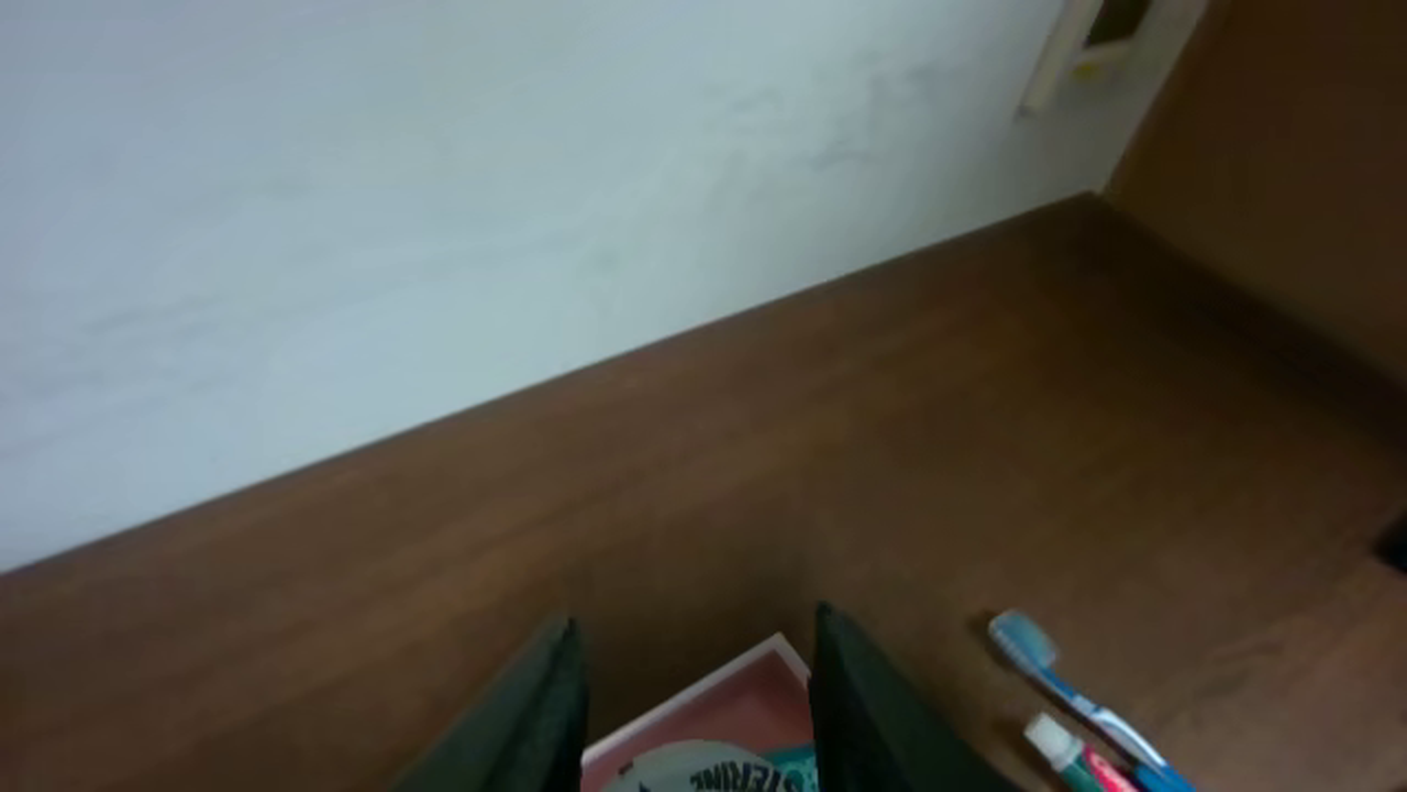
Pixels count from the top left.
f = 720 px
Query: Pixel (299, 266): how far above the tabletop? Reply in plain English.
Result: Pixel (299, 266) is 15.1 cm above the tabletop.
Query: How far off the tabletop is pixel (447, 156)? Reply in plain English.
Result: Relative to the tabletop, the height of pixel (447, 156) is 19.5 cm.
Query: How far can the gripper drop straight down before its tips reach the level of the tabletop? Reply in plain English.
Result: To bring its tips level with the tabletop, the hand must descend 30.9 cm.
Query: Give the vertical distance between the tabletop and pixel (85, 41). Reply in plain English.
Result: Measured up from the tabletop, pixel (85, 41) is at 26.9 cm.
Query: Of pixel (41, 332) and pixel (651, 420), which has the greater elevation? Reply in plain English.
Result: The one that's higher is pixel (41, 332).
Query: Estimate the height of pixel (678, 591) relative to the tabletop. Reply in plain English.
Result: Measured up from the tabletop, pixel (678, 591) is at 0.0 cm.
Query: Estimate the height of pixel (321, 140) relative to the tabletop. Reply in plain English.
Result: Pixel (321, 140) is 21.6 cm above the tabletop.
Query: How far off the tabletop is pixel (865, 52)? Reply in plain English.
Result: Relative to the tabletop, the height of pixel (865, 52) is 21.2 cm.
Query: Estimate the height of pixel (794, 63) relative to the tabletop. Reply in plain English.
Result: Measured up from the tabletop, pixel (794, 63) is at 21.4 cm.
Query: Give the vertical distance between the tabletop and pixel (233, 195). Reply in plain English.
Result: Pixel (233, 195) is 19.7 cm above the tabletop.
